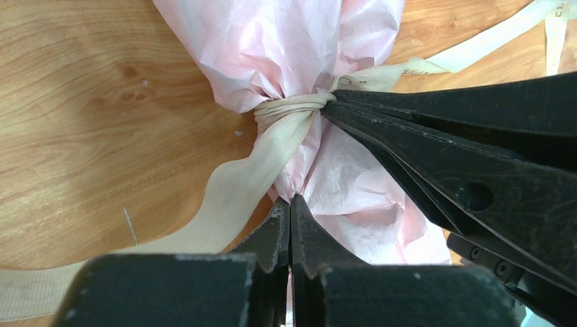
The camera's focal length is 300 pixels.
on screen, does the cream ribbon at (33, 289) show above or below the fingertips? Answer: Below
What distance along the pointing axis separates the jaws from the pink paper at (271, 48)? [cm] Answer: Roughly 2.5cm
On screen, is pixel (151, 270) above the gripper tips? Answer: No
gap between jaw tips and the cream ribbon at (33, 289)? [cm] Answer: Roughly 11.4cm
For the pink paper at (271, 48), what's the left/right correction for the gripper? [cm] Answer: Left 0.7cm
